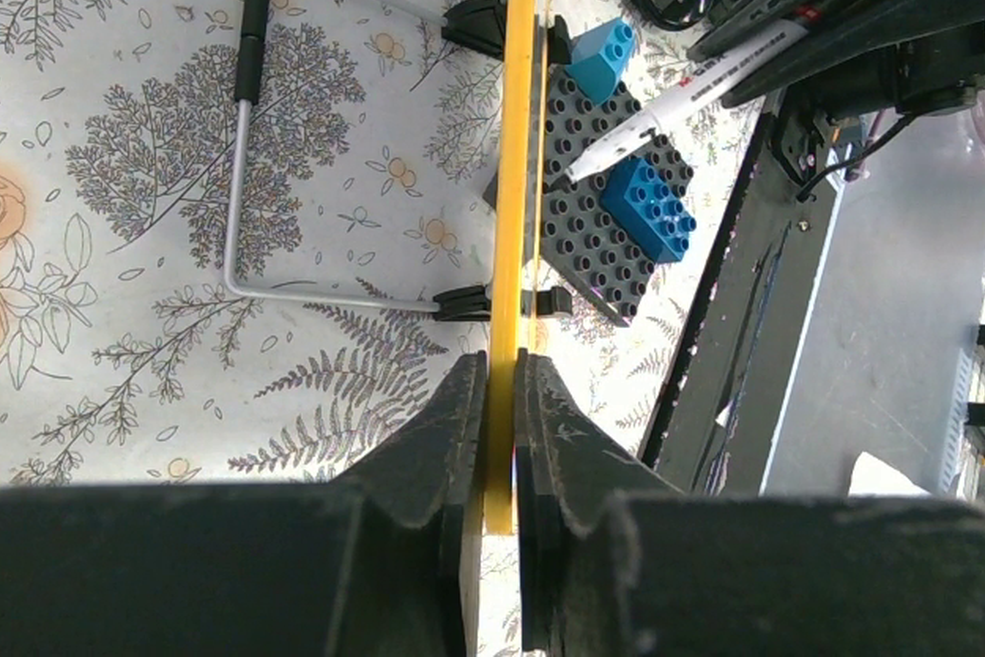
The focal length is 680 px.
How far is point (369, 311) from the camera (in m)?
0.317
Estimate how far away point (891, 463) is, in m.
0.667
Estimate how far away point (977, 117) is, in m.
0.883
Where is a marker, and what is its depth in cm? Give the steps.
Position in the image: (730, 66)
Edges: (571, 180), (793, 22)
Span in pixels = sqrt((793 - 571)**2 + (180 - 22)**2) = 272 px
Real span ~ 7.4 cm
Depth = focal length * real span / span in pixels = 680 * 7.4 / 272 = 18.5 cm
